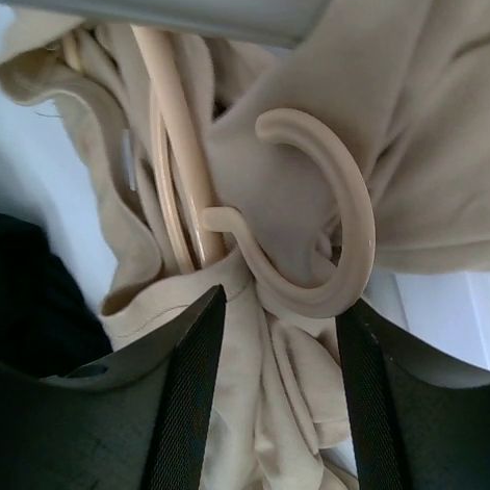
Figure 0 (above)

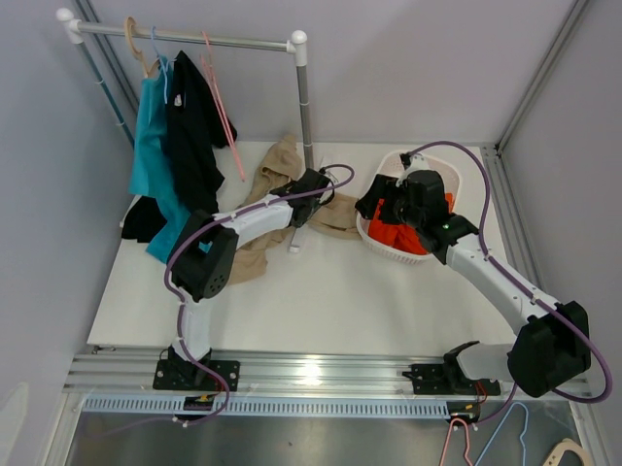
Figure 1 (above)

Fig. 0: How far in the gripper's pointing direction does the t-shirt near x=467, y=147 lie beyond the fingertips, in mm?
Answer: 9
